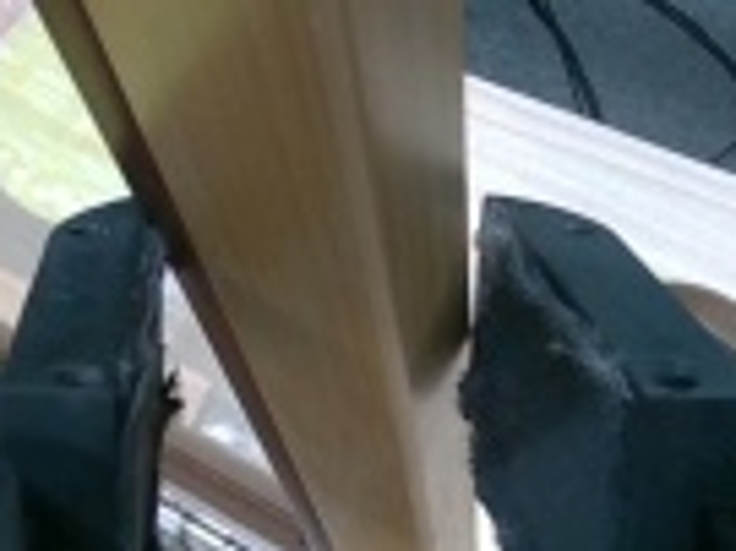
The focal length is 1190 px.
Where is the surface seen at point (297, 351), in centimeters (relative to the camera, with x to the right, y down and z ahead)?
(-0.7, 0.7, 10.7)

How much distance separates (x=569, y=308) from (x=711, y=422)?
14 mm

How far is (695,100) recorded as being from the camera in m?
1.512

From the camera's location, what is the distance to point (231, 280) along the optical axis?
9.8 centimetres

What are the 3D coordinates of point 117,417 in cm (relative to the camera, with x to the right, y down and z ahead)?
(-1.5, 0.9, 7.2)

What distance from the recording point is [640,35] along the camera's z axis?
1601 millimetres

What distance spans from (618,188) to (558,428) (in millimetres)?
358

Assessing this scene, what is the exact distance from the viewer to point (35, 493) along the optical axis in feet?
0.236

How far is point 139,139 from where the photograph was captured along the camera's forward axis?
8.5 cm

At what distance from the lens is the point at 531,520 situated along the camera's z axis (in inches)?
3.57

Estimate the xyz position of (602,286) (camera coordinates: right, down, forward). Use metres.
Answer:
(0.016, 0.001, 0.087)

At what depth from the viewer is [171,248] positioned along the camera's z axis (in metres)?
0.097

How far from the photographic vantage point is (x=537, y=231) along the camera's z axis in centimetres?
9.6

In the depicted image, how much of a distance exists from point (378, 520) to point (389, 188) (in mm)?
85

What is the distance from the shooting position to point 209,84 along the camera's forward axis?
0.076 meters

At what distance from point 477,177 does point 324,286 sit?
0.343 m
